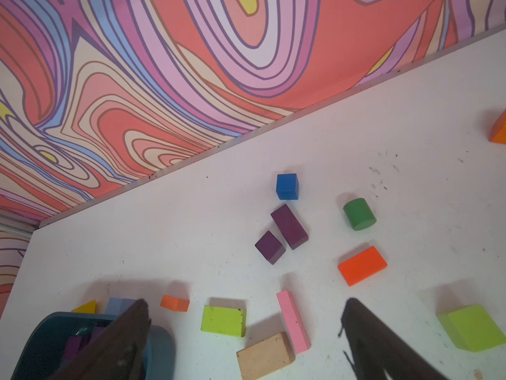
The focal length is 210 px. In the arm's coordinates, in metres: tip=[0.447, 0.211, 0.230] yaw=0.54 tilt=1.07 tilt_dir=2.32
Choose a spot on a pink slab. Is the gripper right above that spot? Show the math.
Pink slab: pixel (301, 342)
Going straight down, the gripper lands at: (307, 327)
Offset right in the picture ≈ -0.006 m
Offset up in the picture ≈ -0.014 m
Picture right, in the arm's axes = (cos(yaw), sin(yaw)) = (cos(0.54), sin(0.54)) = (0.858, 0.514)
Picture up, in the arm's axes = (-sin(yaw), cos(yaw)) = (-0.514, 0.858)
Move = offset right · picture right + offset up · picture up = -0.006 · (0.858, 0.514) + (-0.014) · (-0.514, 0.858) = (0.002, -0.015) m
Goal = tip + move = (0.447, 0.211) + (0.002, -0.015) = (0.449, 0.196) m
Length of the move = √(0.002² + (-0.015)²) = 0.015 m
Lined up (within 0.02 m)? 0.015 < 0.02, so yes
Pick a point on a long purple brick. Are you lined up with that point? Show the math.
Long purple brick: pixel (294, 234)
Going straight down, the gripper lands at: (307, 327)
Offset right in the picture ≈ -0.001 m
Offset up in the picture ≈ 0.108 m
Picture right, in the arm's axes = (cos(yaw), sin(yaw)) = (cos(0.54), sin(0.54)) = (0.858, 0.514)
Picture up, in the arm's axes = (-sin(yaw), cos(yaw)) = (-0.514, 0.858)
Move = offset right · picture right + offset up · picture up = -0.001 · (0.858, 0.514) + 0.108 · (-0.514, 0.858) = (-0.056, 0.092) m
Goal = tip + move = (0.447, 0.211) + (-0.056, 0.092) = (0.391, 0.303) m
Length of the move = √((-0.056)² + 0.092²) = 0.108 m
Lined up (within 0.02 m)? 0.108 ≥ 0.02, so no
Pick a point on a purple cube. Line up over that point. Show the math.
Purple cube: pixel (271, 248)
Going straight down, the gripper lands at: (307, 327)
Offset right in the picture ≈ -0.034 m
Offset up in the picture ≈ 0.088 m
Picture right, in the arm's axes = (cos(yaw), sin(yaw)) = (cos(0.54), sin(0.54)) = (0.858, 0.514)
Picture up, in the arm's axes = (-sin(yaw), cos(yaw)) = (-0.514, 0.858)
Move = offset right · picture right + offset up · picture up = -0.034 · (0.858, 0.514) + 0.088 · (-0.514, 0.858) = (-0.074, 0.058) m
Goal = tip + move = (0.447, 0.211) + (-0.074, 0.058) = (0.373, 0.269) m
Length of the move = √((-0.074)² + 0.058²) = 0.094 m
Lined up before moving (within 0.02 m)? 0.094 ≥ 0.02, so no
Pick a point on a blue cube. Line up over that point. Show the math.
Blue cube: pixel (286, 180)
Going straight down, the gripper lands at: (307, 327)
Offset right in the picture ≈ -0.002 m
Offset up in the picture ≈ 0.187 m
Picture right, in the arm's axes = (cos(yaw), sin(yaw)) = (cos(0.54), sin(0.54)) = (0.858, 0.514)
Picture up, in the arm's axes = (-sin(yaw), cos(yaw)) = (-0.514, 0.858)
Move = offset right · picture right + offset up · picture up = -0.002 · (0.858, 0.514) + 0.187 · (-0.514, 0.858) = (-0.098, 0.159) m
Goal = tip + move = (0.447, 0.211) + (-0.098, 0.159) = (0.349, 0.370) m
Length of the move = √((-0.098)² + 0.159²) = 0.187 m
Lined up before moving (within 0.02 m)? 0.187 ≥ 0.02, so no
